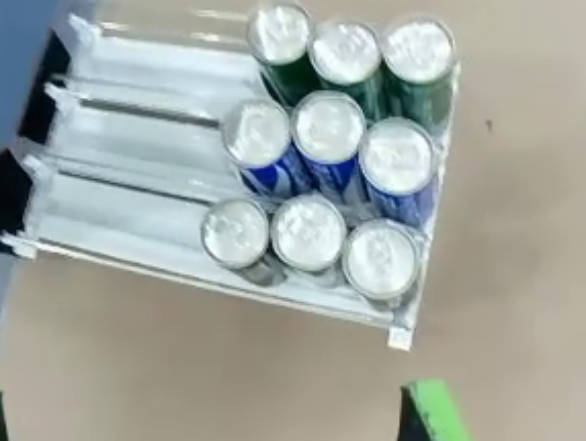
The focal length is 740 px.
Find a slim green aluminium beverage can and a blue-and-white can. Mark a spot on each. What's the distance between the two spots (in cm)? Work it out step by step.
Slim green aluminium beverage can: pixel (419, 46), depth ≈ 50.6 cm
Blue-and-white can: pixel (255, 128), depth ≈ 52.5 cm
Offset in the image plane ≈ 13.0 cm
Depth offset = 52.5 − 50.6 = 1.9 cm
Straight-line distance = √(offset in the image plane² + depth offset²) = √(13.0² + 1.9²) = 13.1 cm
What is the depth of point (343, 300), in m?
0.596
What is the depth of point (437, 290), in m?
0.594
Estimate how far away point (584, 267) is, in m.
0.562
